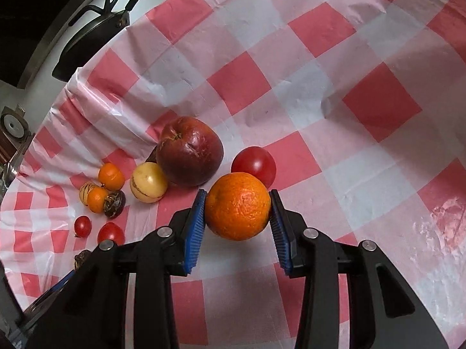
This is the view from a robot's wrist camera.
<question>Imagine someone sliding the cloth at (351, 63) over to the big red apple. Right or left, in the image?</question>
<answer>left</answer>
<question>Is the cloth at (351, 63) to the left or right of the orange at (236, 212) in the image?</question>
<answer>right</answer>
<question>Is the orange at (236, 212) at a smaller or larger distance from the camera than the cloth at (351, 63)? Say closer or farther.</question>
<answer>closer</answer>
